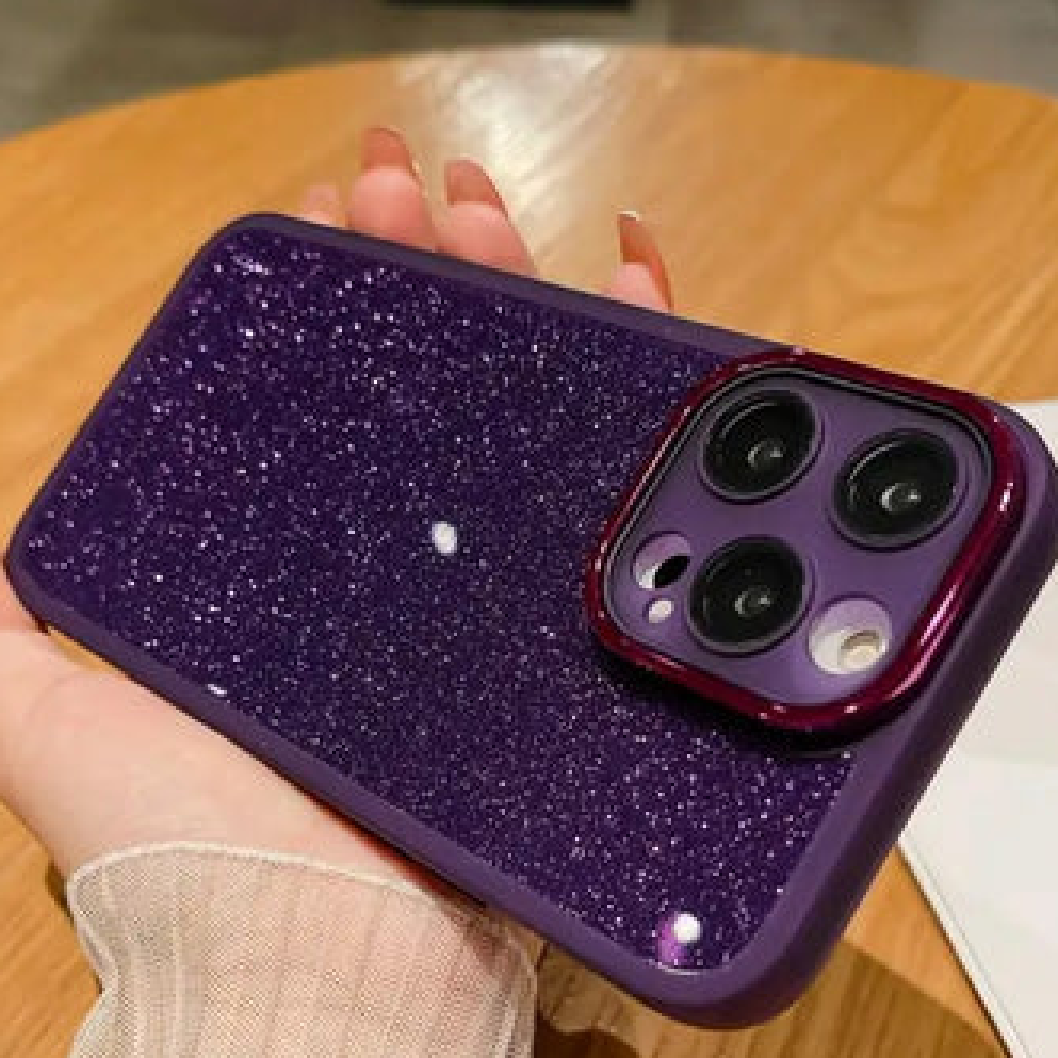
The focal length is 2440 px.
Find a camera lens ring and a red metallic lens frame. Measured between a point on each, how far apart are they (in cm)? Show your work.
Camera lens ring: pixel (749, 596), depth ~ 32.5 cm
Red metallic lens frame: pixel (931, 615), depth ~ 30.6 cm
Offset across the image ~ 2.1 cm
Depth offset = 32.5 - 30.6 = 1.9 cm
Distance = sqrt(offset across the image**2 + depth offset**2) = sqrt(2.1**2 + 1.9**2) = 2.8 cm
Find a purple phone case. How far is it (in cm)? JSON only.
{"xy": [481, 631], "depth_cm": 34.5}
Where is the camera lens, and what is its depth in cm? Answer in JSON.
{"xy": [896, 490], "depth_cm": 31.9}
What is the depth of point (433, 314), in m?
0.372
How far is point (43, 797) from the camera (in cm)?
38.0
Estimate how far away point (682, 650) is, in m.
0.325
